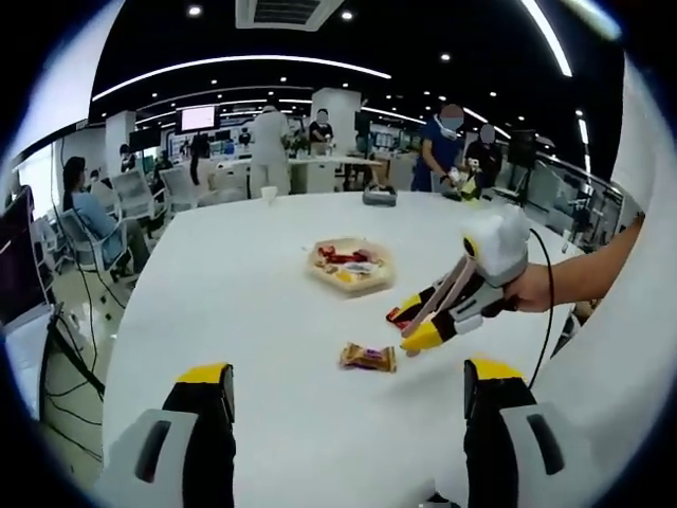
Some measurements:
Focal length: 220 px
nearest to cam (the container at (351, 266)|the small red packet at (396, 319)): the small red packet
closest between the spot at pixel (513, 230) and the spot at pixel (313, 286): the spot at pixel (513, 230)
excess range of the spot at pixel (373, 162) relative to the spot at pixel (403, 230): 266.8 cm
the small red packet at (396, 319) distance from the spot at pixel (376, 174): 409.3 cm
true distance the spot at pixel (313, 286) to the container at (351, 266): 10.2 cm
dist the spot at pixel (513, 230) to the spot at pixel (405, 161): 511.0 cm
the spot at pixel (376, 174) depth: 397.6 cm
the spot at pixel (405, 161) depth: 461.9 cm
